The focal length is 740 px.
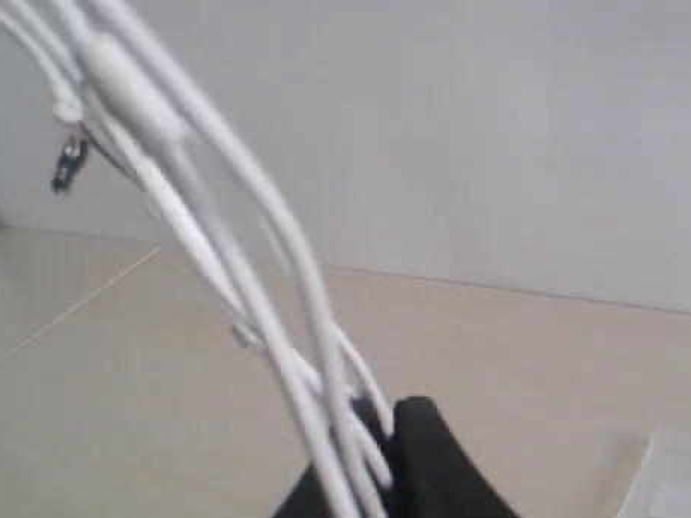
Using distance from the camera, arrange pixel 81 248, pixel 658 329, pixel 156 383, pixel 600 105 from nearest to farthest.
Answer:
1. pixel 600 105
2. pixel 658 329
3. pixel 156 383
4. pixel 81 248

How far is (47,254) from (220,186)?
1.151ft

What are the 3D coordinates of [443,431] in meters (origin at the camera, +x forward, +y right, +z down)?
(0.103, 0.014, 0.024)

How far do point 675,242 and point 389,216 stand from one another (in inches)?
10.20

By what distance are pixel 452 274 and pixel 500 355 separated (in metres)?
0.12

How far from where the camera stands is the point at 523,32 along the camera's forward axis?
0.52 metres

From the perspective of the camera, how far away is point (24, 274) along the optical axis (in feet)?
3.34

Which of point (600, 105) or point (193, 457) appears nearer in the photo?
point (600, 105)

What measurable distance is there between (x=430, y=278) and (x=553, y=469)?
0.894ft

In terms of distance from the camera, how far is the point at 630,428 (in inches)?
19.41

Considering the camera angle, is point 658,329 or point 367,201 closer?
point 658,329

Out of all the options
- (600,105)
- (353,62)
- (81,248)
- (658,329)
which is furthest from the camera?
(81,248)

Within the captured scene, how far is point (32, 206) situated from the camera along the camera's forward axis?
1.13m

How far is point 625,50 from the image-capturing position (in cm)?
48.7

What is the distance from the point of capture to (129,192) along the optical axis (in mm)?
957

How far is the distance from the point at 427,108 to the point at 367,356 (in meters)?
0.22

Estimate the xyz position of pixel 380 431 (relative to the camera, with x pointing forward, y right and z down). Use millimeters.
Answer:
(104, 5, 24)

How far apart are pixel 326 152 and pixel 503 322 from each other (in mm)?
230

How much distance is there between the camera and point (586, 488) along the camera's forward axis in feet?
1.51

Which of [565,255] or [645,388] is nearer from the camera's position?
[645,388]

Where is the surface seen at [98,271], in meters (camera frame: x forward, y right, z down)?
(0.956, -0.313, 0.015)

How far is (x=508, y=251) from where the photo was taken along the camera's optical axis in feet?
2.12

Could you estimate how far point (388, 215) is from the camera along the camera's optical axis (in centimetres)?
70.3
